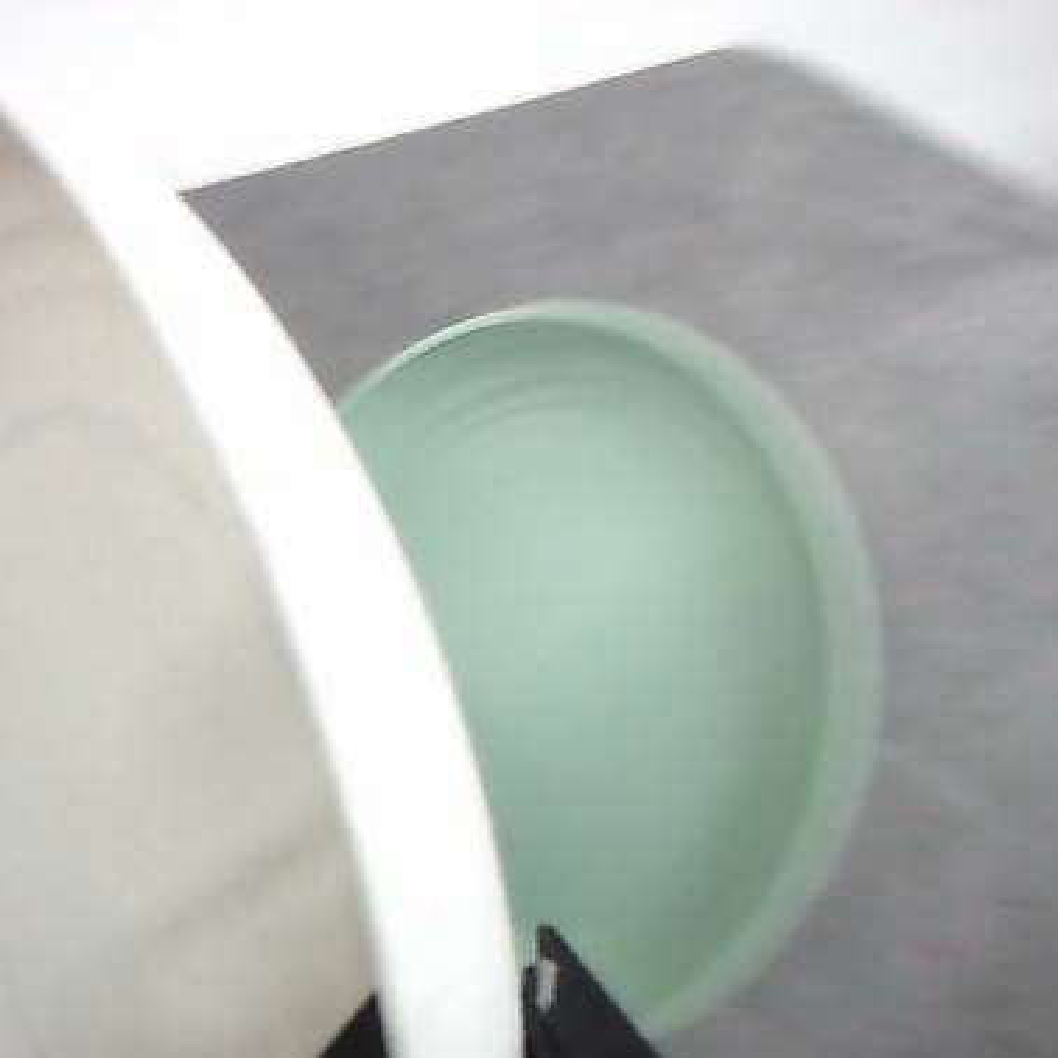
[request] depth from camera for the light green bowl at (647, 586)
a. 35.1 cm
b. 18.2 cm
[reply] a. 35.1 cm
